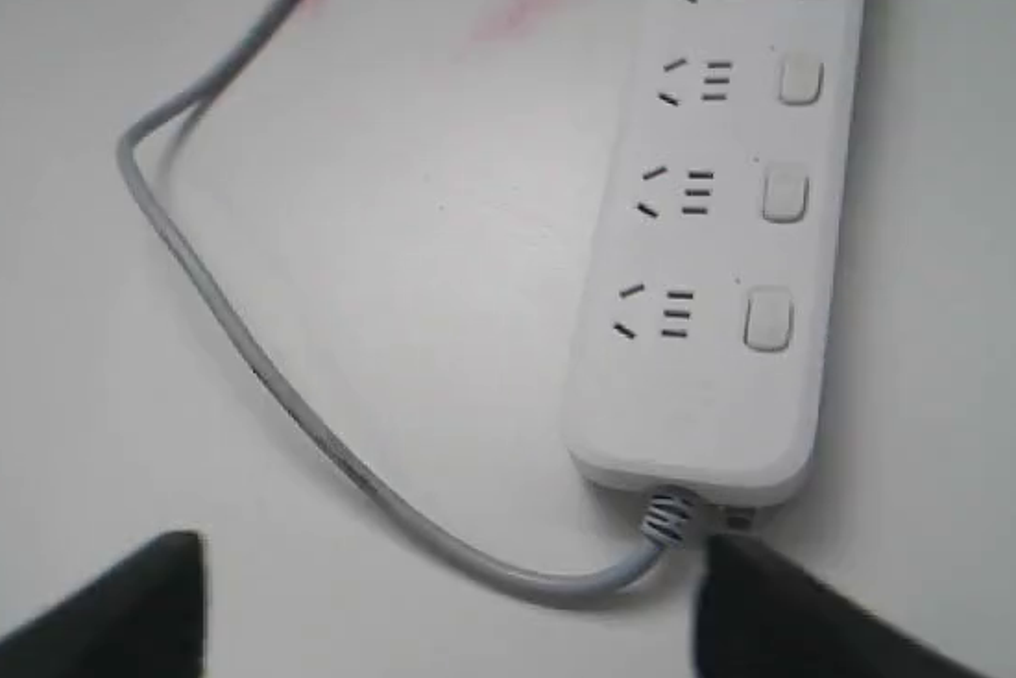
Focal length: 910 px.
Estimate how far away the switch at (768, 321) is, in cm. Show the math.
Physical size ≈ 1.9 cm
Opposite edges: (766, 352), (772, 289)
Size in pixels = √((772 − 766)² + (352 − 289)²) = 63 px
Depth = focal length × physical size ÷ size in pixels = 910 × 1.9 ÷ 63 = 27.4 cm
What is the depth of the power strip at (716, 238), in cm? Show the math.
Physical size ≈ 6.8 cm
Opposite edges: (600, 225), (835, 252)
Size in pixels = √((835 − 600)² + (252 − 225)²) = 237 px
Depth = focal length × physical size ÷ size in pixels = 910 × 6.8 ÷ 237 = 26.1 cm
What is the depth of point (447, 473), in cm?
31.2
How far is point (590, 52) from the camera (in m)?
0.355
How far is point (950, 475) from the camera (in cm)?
26.1
